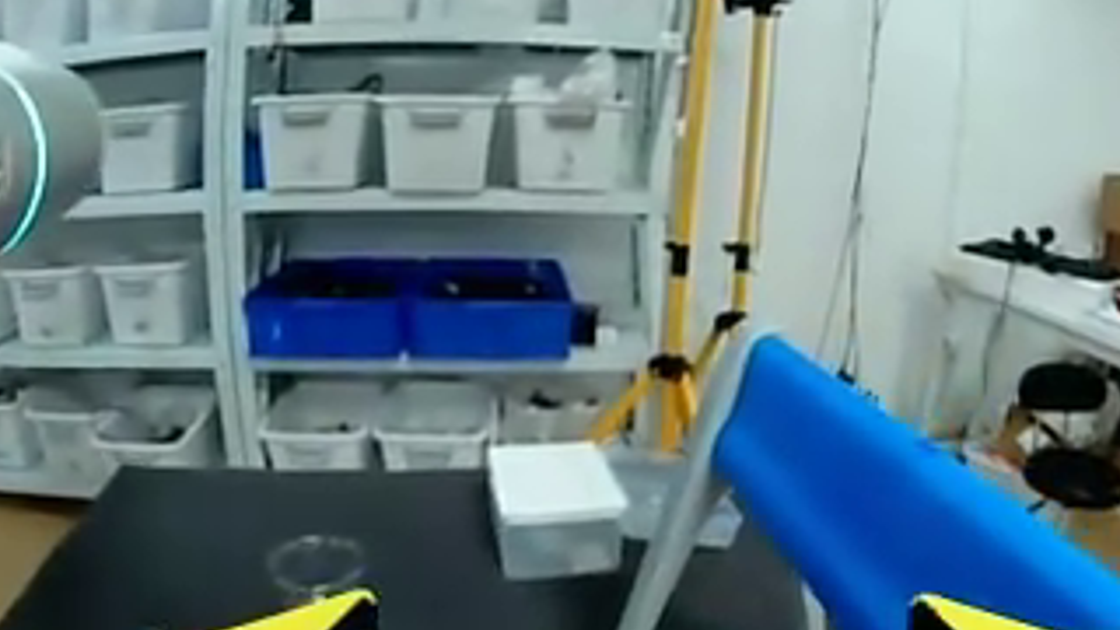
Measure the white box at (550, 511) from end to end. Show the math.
True size ≈ 10.5 cm
Opposite edges: (495, 517), (624, 504)
Apparent size = √((624 − 495)² + (517 − 504)²) = 130 px
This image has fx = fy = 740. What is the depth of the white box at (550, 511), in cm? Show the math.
Depth = focal length × true size / apparent size = 740 × 10.5 / 130 = 59.8 cm
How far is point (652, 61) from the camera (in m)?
2.152
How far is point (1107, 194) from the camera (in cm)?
269.6
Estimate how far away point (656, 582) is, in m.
0.379
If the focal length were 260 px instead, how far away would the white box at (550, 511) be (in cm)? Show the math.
Depth = focal length × true size / apparent size = 260 × 10.5 / 130 = 21.0 cm
